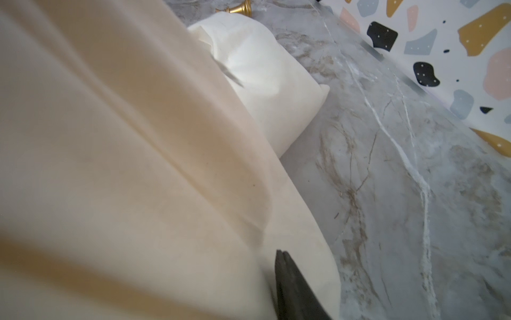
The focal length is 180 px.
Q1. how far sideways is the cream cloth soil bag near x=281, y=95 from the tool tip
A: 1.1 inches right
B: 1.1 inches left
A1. A

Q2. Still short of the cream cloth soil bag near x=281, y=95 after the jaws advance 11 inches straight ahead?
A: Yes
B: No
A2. B

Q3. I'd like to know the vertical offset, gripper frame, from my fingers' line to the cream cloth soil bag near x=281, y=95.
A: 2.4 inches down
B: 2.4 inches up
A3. B

